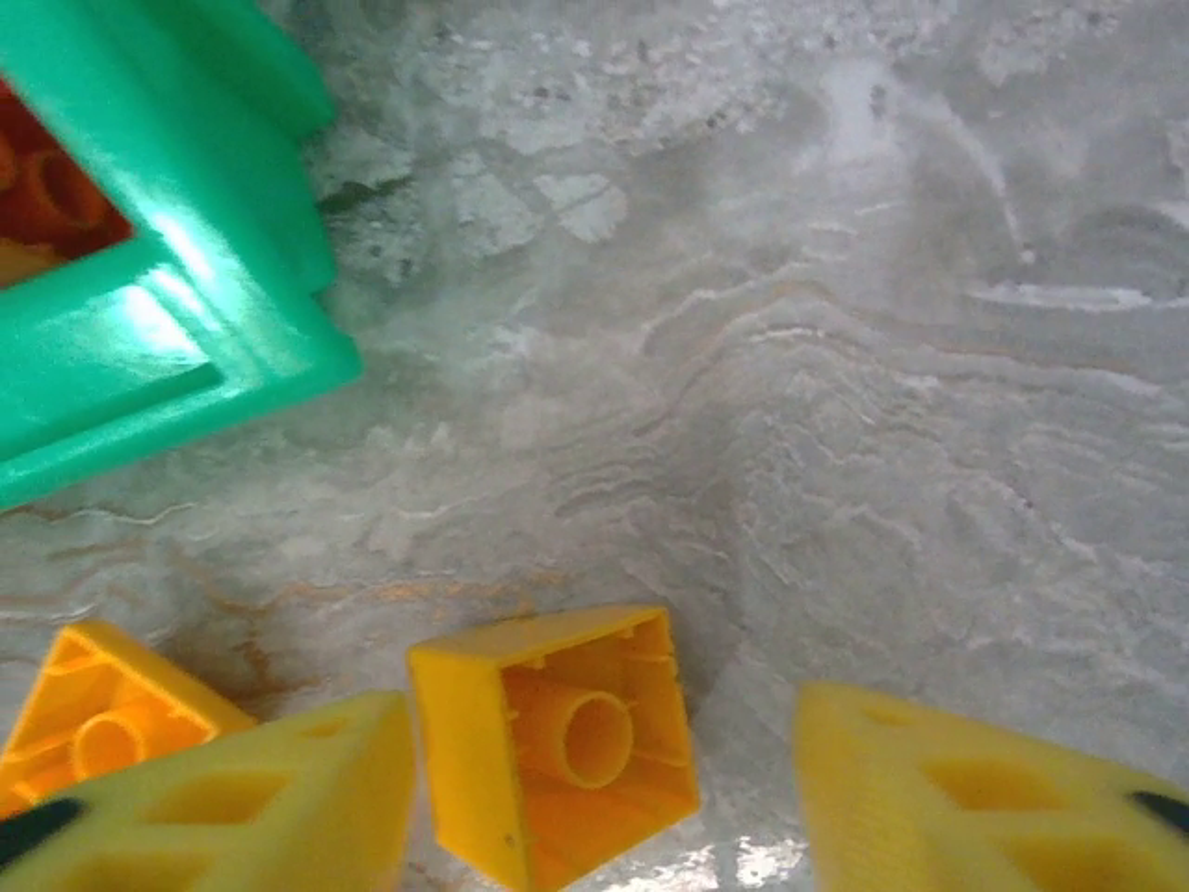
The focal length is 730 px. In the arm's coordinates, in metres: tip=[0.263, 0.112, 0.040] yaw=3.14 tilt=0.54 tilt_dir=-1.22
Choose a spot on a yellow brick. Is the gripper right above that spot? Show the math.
Yellow brick: at (558, 744)
Spot straight below the gripper: (620, 698)
Offset right in the picture ≈ -0.008 m
Offset up in the picture ≈ -0.004 m
Picture right, in the arm's axes = (cos(yaw), sin(yaw)) = (cos(3.14), sin(3.14)) = (-1.000, 0.002)
Picture up, in the arm's axes = (-sin(yaw), cos(yaw)) = (-0.002, -1.000)
Move = offset right × picture right + offset up × picture up = -0.008 × (-1.000, 0.002) + (-0.004) × (-0.002, -1.000) = (0.008, 0.004) m
Target = tip + move = (0.263, 0.112) + (0.008, 0.004) = (0.271, 0.116) m
Distance to move = √(0.008² + 0.004²) = 0.009 m
Lined up (within 0.02 m)? 0.009 < 0.02, so yes
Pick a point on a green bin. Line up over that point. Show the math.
Green bin: at (169, 318)
Spot straight below the gripper: (620, 698)
Offset right in the picture ≈ -0.052 m
Offset up in the picture ≈ 0.053 m
Picture right, in the arm's axes = (cos(yaw), sin(yaw)) = (cos(3.14), sin(3.14)) = (-1.000, 0.002)
Picture up, in the arm's axes = (-sin(yaw), cos(yaw)) = (-0.002, -1.000)
Move = offset right × picture right + offset up × picture up = -0.052 × (-1.000, 0.002) + 0.053 × (-0.002, -1.000) = (0.052, -0.053) m
Target = tip + move = (0.263, 0.112) + (0.052, -0.053) = (0.315, 0.059) m
Distance to move = √(0.052² + (-0.053)²) = 0.074 m
Lined up to begin with (within 0.02 m)? 0.074 ≥ 0.02, so no
